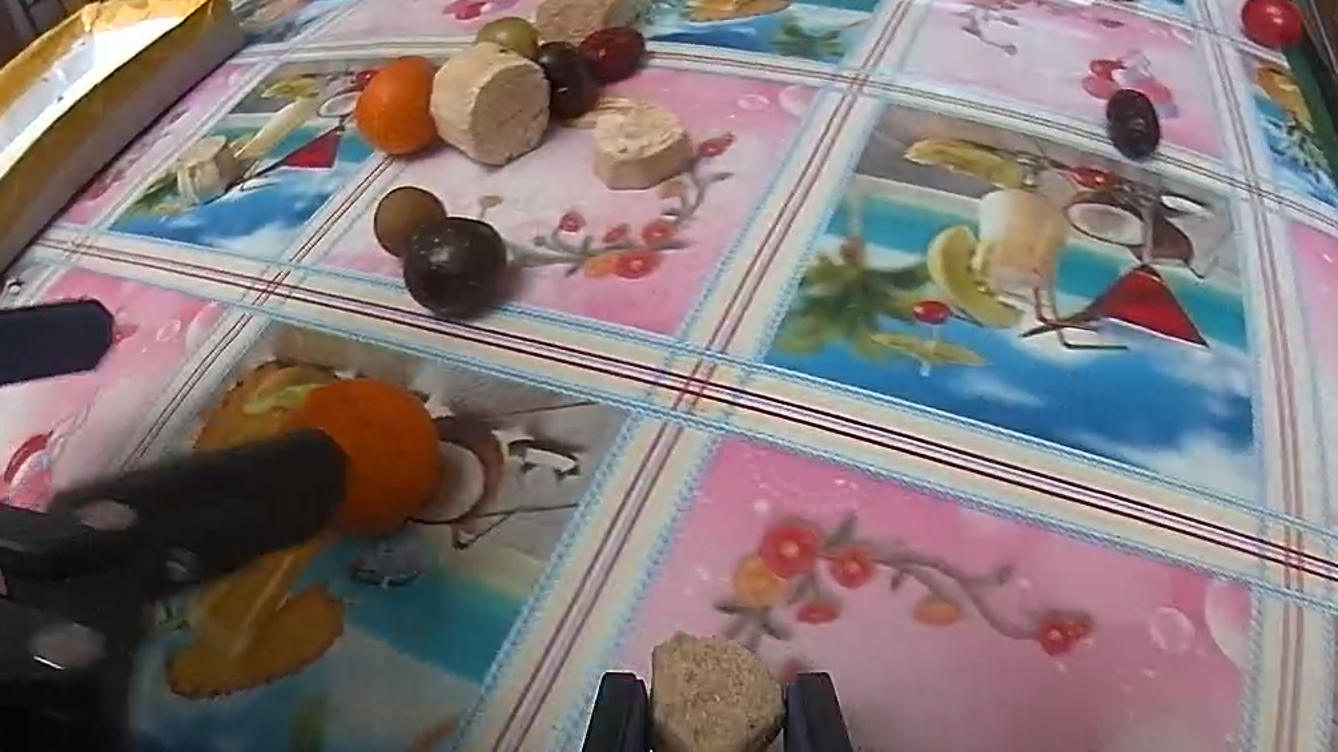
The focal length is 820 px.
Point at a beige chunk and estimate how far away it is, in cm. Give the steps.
Pixel: (715, 699)
Edges: (651, 710), (780, 710)
Size in pixels = 780 - 651 = 129 px
True size ≈ 1.8 cm
Distance from the camera = focal length × true size / size in pixels = 820 × 1.8 / 129 = 11.4 cm
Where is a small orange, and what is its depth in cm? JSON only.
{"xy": [397, 97], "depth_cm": 23.1}
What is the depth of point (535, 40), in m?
0.27
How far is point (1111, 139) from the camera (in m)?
0.23
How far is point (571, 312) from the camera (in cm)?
20.2
